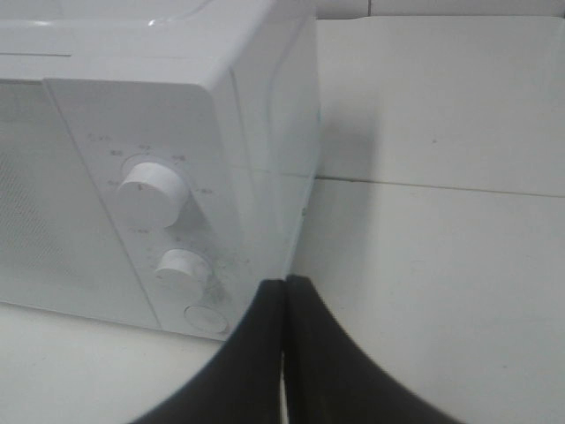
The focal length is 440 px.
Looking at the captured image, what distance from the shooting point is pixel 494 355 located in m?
0.36

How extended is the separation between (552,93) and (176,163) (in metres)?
0.63

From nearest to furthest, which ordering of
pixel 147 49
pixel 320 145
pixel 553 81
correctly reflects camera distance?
pixel 147 49, pixel 320 145, pixel 553 81

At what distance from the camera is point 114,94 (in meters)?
0.23

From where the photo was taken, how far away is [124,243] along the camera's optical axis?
1.006 ft

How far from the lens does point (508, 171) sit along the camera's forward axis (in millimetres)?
530

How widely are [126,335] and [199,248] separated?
16.3 cm

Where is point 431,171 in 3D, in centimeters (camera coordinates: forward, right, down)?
(54.0, 18.1, -2.9)

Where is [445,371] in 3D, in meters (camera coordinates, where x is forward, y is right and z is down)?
(0.352, 0.128, 0.139)

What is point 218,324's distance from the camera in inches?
13.74

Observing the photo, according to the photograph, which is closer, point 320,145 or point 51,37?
point 51,37

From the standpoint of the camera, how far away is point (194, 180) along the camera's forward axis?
0.827 feet

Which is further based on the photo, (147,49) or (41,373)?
(41,373)

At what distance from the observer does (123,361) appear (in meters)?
0.38

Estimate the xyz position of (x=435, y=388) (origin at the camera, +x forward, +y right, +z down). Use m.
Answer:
(0.342, 0.117, 0.148)

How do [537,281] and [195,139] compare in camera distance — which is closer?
[195,139]

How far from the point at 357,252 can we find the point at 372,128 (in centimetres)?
23.4

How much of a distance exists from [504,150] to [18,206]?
53.1 cm

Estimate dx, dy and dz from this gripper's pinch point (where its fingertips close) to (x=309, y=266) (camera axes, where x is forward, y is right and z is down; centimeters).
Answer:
(32.1, 2.7, 3.9)

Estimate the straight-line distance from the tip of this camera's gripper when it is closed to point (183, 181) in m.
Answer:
0.15

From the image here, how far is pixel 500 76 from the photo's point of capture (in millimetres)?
711

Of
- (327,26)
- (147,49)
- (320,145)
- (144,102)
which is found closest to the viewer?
(144,102)

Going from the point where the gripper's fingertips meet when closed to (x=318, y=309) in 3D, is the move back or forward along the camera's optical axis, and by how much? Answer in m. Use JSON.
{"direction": "back", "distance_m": 0.023}

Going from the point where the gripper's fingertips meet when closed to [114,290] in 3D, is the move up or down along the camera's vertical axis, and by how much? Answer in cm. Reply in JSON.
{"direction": "down", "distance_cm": 4.4}

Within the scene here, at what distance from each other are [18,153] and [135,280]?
12.0 cm

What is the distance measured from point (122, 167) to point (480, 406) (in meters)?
0.30

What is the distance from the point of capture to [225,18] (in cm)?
28.1
